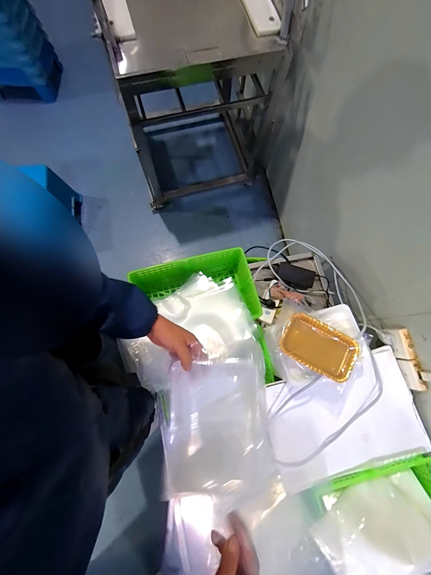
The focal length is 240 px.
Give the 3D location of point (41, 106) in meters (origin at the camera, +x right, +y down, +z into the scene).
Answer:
(-1.038, -1.081, 1.456)

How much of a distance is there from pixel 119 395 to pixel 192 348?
0.523 feet

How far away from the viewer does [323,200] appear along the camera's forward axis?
3.345ft

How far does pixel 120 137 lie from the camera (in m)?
1.467

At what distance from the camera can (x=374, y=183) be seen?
85.7 cm

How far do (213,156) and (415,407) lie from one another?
144.5 cm

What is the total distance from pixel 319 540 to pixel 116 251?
1.402 m

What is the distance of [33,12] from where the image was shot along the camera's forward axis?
1241mm

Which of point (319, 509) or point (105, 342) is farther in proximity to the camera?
point (319, 509)

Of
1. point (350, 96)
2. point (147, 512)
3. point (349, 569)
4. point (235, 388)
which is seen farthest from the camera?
point (147, 512)

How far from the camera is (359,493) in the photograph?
63.6cm

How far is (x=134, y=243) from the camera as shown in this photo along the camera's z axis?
1.404 m

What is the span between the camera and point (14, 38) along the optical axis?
117.2 centimetres

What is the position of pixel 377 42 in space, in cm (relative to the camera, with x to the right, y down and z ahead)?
(46.1, -69.7, 69.4)

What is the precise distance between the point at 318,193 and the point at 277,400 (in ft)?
2.746

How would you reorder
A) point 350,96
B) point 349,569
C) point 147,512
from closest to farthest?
1. point 349,569
2. point 350,96
3. point 147,512

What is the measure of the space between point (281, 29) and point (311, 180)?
0.504 m

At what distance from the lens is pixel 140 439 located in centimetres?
52.5

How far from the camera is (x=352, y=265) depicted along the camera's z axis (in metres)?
0.918

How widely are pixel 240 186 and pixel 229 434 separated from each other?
1.258 meters

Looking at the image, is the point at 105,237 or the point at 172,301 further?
the point at 105,237

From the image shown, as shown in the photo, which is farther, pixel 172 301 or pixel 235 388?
pixel 172 301

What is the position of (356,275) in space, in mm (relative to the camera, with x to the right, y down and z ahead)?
(519, -45, 897)
